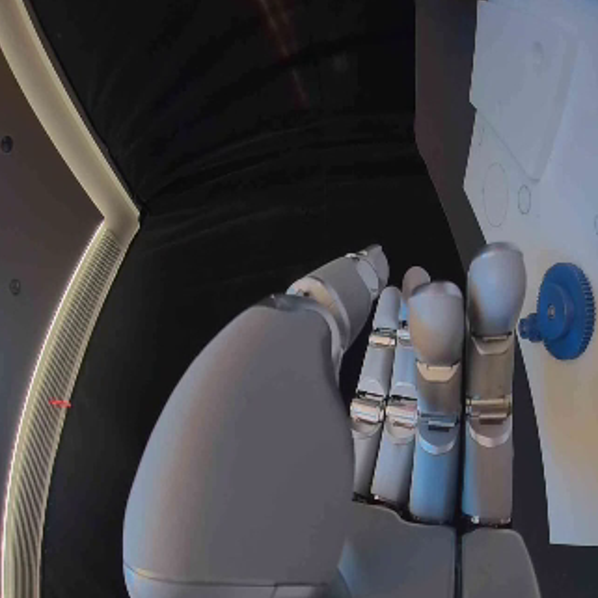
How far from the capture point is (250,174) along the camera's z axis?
123.3cm

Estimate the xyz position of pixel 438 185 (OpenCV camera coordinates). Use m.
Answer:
(0.267, -0.189, 0.439)

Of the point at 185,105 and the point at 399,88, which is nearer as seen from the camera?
the point at 399,88

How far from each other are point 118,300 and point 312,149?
115.9 cm

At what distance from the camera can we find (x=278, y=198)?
111.4 centimetres

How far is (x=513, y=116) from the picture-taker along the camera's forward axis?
0.554 feet

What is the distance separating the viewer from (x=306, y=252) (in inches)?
36.08

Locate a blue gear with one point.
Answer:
[565, 312]

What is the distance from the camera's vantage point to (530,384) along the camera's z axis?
18.3cm

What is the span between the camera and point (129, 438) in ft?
2.572

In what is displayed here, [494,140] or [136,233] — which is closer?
[494,140]

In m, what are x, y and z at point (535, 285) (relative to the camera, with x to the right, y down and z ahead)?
(0.216, -0.020, 0.171)

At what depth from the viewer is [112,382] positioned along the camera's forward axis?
934mm

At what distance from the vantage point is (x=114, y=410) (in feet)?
2.835

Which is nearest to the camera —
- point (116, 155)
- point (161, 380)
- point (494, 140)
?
point (494, 140)

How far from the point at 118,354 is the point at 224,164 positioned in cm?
92.9

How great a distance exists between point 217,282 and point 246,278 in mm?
137

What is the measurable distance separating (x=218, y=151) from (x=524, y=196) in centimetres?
138.2
